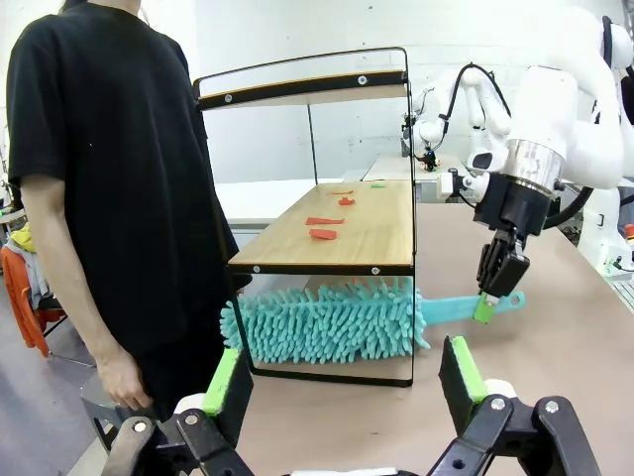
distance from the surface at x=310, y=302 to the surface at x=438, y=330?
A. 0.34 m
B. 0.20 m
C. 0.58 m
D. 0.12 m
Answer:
B
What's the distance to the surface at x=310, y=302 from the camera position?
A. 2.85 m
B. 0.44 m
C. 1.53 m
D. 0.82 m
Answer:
B
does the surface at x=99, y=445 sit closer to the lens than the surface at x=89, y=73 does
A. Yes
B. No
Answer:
B
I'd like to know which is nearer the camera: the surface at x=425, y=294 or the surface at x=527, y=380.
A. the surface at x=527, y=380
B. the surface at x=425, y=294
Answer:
A
